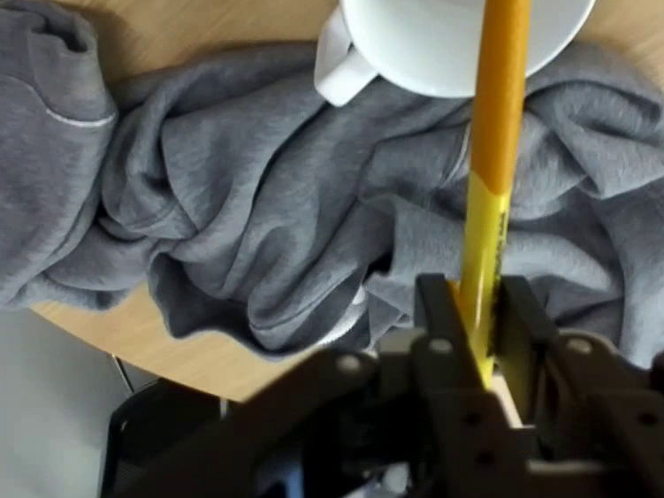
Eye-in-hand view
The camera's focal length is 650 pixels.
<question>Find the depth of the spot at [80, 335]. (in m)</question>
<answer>0.569 metres, roughly.</answer>
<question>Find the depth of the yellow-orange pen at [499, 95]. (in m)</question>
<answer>0.139 metres, roughly.</answer>
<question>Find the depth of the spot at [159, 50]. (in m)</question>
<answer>0.351 metres, roughly.</answer>
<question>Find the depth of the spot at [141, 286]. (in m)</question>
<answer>0.505 metres, roughly.</answer>
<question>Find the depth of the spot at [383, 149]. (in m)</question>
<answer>0.339 metres, roughly.</answer>
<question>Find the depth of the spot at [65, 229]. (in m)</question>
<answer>0.377 metres, roughly.</answer>
